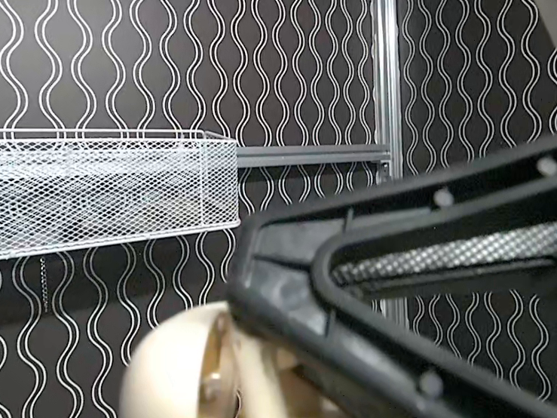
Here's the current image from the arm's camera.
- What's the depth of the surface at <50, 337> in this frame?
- approximately 660 millimeters
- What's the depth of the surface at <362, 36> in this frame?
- approximately 999 millimeters
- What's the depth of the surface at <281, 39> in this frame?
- approximately 880 millimeters
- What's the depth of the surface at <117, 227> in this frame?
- approximately 560 millimeters
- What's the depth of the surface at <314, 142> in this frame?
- approximately 929 millimeters
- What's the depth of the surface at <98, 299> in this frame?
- approximately 696 millimeters
